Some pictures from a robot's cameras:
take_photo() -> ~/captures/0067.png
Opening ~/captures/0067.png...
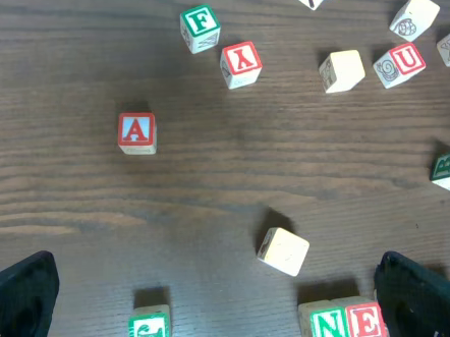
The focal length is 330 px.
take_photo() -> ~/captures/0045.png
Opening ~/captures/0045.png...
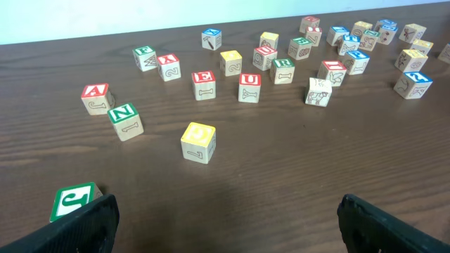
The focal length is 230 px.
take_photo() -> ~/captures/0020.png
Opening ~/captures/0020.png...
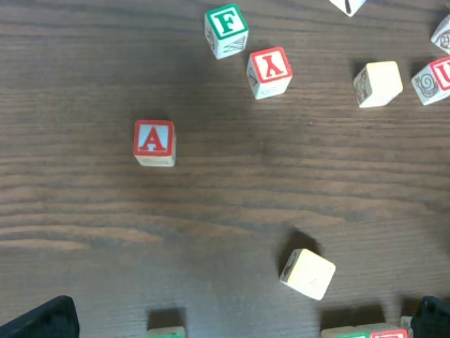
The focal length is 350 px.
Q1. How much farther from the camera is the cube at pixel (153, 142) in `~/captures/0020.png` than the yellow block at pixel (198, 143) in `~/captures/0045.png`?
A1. 0.038 m

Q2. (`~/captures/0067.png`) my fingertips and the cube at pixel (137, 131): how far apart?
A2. 0.208 m

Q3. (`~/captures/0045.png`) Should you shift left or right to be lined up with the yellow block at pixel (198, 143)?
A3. left

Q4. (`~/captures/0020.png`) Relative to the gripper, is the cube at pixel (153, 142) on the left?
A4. yep

